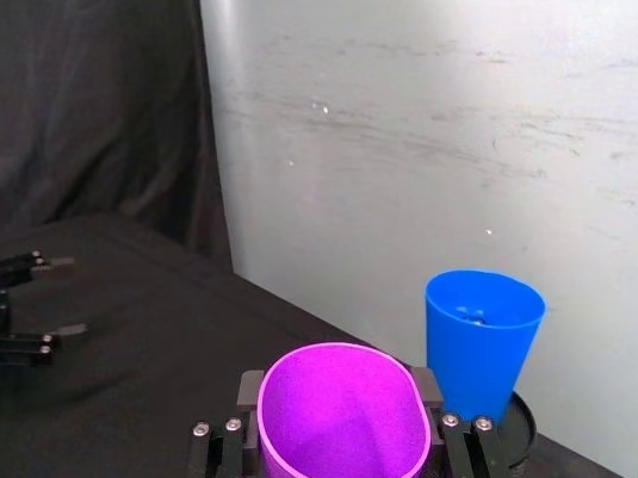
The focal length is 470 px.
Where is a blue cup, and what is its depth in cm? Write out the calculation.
Pixel: (482, 333)
Edges: (426, 323), (524, 363)
Size in pixels = √((524 - 426)² + (363 - 323)²) = 106 px
Physical size ≈ 5.4 cm
Depth = focal length · physical size / size in pixels = 470 · 5.4 / 106 = 23.9 cm
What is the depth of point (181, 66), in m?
0.883
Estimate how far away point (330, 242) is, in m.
0.932
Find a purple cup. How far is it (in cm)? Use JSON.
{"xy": [339, 417], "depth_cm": 16.8}
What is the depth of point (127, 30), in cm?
79.4
